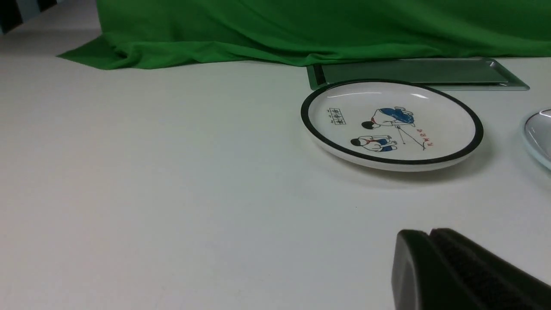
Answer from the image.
<question>Say which is nearer to the lens: the spot at pixel <57, 271> or the spot at pixel <281, 146>.
(A) the spot at pixel <57, 271> (B) the spot at pixel <281, 146></question>
<answer>(A) the spot at pixel <57, 271></answer>
<question>Say which is nearer to the lens: the spot at pixel <483, 187> or the spot at pixel <530, 52>.
(A) the spot at pixel <483, 187> (B) the spot at pixel <530, 52></question>
<answer>(A) the spot at pixel <483, 187></answer>
<question>Say which is nearer to the lens: the spot at pixel <118, 217> or the spot at pixel <150, 45>.
(A) the spot at pixel <118, 217> (B) the spot at pixel <150, 45></question>
<answer>(A) the spot at pixel <118, 217></answer>
<question>Has the spot at pixel <389, 89> got more than 30 centimeters of space between it and the camera?
(A) No (B) Yes</question>
<answer>(B) Yes</answer>
